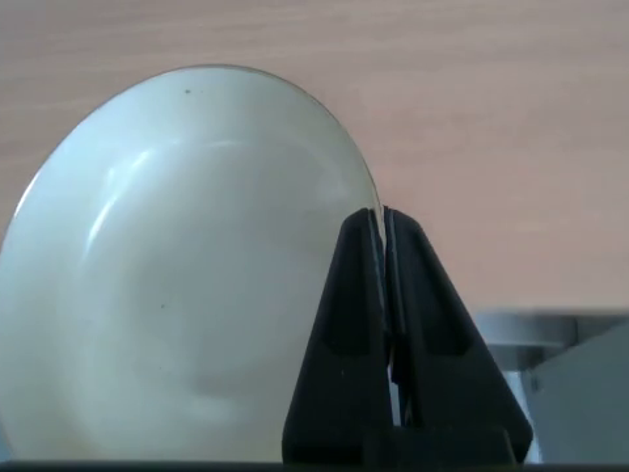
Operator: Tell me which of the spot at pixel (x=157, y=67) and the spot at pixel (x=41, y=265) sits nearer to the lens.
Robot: That's the spot at pixel (x=41, y=265).
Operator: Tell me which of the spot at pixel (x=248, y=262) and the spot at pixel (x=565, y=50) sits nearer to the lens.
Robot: That's the spot at pixel (x=248, y=262).
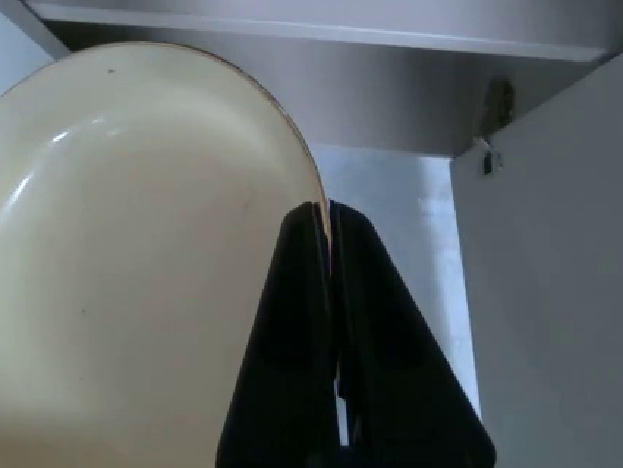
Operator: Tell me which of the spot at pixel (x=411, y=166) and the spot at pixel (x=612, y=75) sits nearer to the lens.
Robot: That's the spot at pixel (x=612, y=75).
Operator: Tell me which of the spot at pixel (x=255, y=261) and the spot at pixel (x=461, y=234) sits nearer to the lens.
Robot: That's the spot at pixel (x=255, y=261).
